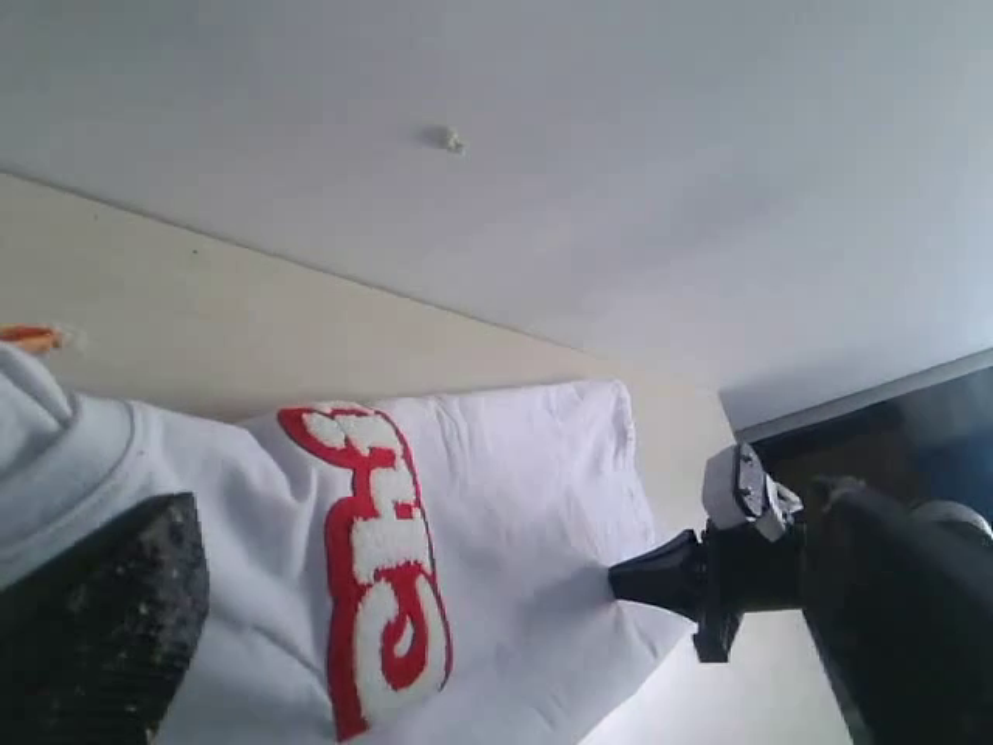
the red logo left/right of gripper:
left
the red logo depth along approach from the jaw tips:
9.6 inches
